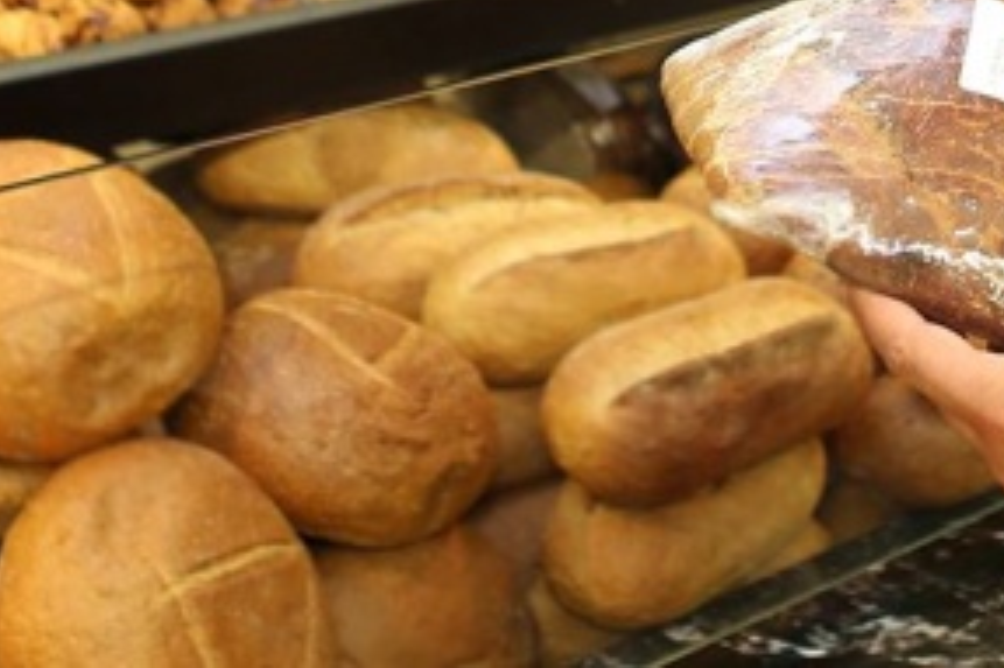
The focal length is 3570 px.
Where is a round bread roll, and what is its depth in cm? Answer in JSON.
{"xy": [348, 417], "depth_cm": 167.2}
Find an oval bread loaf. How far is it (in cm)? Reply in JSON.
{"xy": [704, 389], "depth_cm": 172.6}
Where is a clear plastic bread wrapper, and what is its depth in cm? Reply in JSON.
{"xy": [935, 148], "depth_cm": 150.2}
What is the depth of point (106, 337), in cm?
164.0
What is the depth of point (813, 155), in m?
1.49
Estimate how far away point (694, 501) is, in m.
1.76
